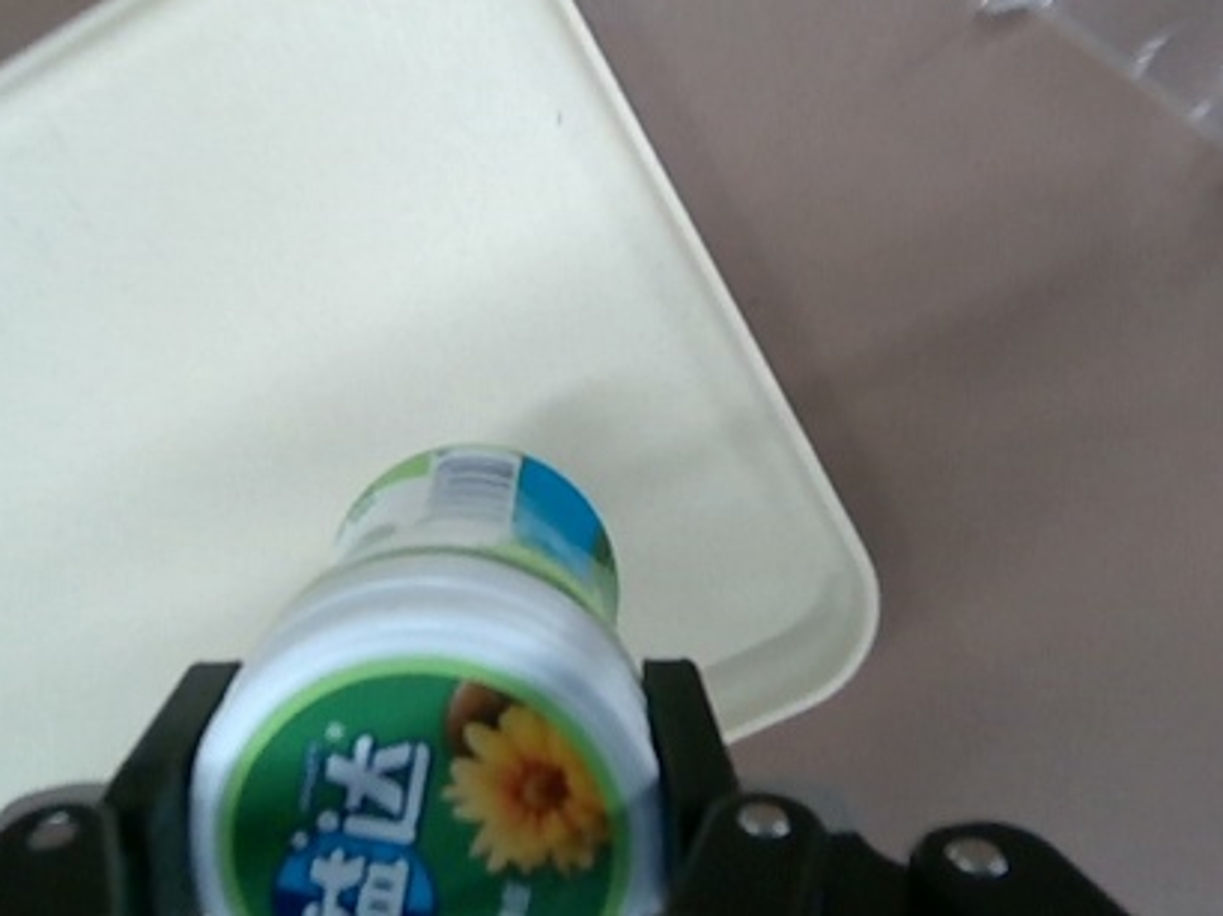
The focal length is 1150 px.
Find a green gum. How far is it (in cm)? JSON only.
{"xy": [439, 780], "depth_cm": 12.8}
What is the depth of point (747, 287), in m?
0.318
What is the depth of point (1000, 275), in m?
0.312
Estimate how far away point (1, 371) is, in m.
0.335
